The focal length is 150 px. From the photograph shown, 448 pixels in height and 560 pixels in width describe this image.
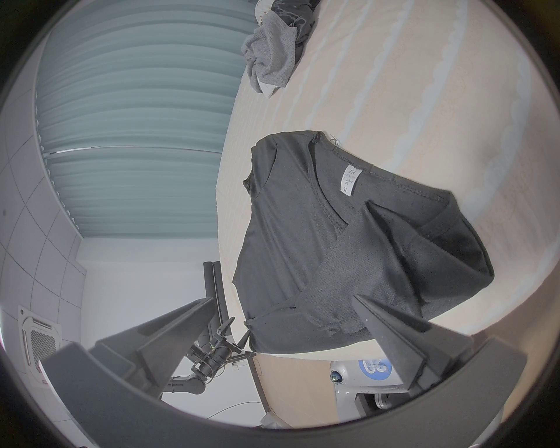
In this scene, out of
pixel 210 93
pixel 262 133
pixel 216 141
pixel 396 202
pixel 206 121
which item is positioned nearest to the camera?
pixel 396 202

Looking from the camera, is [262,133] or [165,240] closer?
[262,133]

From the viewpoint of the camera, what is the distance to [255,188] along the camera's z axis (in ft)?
1.29

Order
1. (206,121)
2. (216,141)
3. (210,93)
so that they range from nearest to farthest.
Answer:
(210,93)
(206,121)
(216,141)

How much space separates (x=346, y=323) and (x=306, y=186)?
0.18 meters

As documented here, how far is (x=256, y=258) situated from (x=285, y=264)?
0.14 metres

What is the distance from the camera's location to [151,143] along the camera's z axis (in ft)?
3.73

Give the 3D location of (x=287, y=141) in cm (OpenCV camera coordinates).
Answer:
(1.4, -14.3, 24.2)

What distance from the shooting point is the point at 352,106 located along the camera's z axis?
0.14 meters

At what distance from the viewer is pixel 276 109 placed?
0.30 meters

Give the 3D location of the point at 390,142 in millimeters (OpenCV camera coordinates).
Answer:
(104, -77, 112)

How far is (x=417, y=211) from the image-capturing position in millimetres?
93

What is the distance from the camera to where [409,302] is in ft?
0.29

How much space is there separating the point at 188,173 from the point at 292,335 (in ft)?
6.16

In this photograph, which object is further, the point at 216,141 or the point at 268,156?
the point at 216,141

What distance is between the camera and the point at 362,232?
0.446 ft

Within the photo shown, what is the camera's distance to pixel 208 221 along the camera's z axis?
2.27 m

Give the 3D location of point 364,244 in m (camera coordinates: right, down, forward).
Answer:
(0.081, 0.019, 0.133)

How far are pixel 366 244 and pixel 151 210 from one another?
2413 millimetres

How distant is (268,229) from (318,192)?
0.533 ft

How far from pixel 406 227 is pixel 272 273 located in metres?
0.26

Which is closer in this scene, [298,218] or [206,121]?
[298,218]

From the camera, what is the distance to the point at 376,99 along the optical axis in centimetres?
11.4
